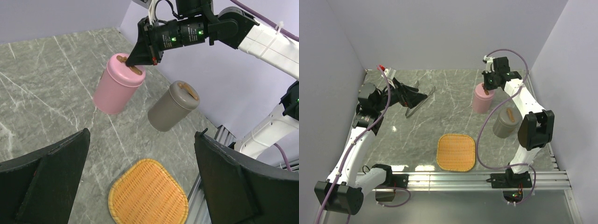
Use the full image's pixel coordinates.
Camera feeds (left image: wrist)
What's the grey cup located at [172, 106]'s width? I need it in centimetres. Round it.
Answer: 10 cm
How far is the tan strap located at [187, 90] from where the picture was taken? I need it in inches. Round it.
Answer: 22 in
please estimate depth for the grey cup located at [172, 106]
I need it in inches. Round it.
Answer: 22 in
